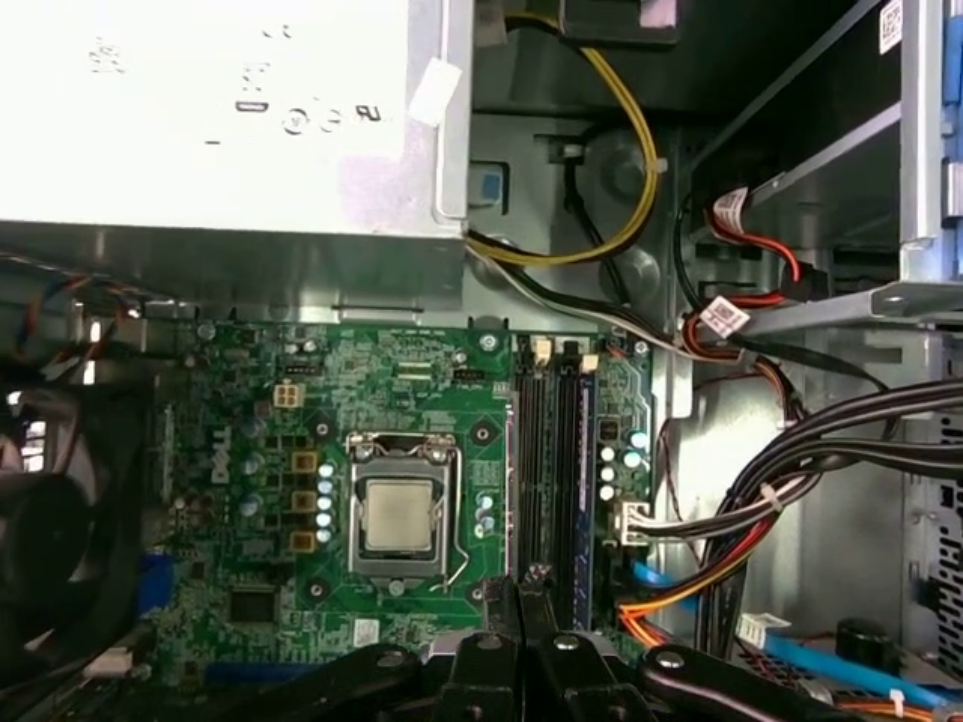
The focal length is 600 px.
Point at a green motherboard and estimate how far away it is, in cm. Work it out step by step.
Pixel: (349, 467)
Opposite edges: (165, 503), (612, 513)
Size in the image = √((612 - 165)² + (513 - 503)²) = 447 px
Actual size ≈ 20.7 cm
Depth = focal length · actual size / size in the image = 600 · 20.7 / 447 = 27.8 cm
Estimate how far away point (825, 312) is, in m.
0.172
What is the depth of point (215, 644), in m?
0.274
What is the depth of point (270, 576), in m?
0.275
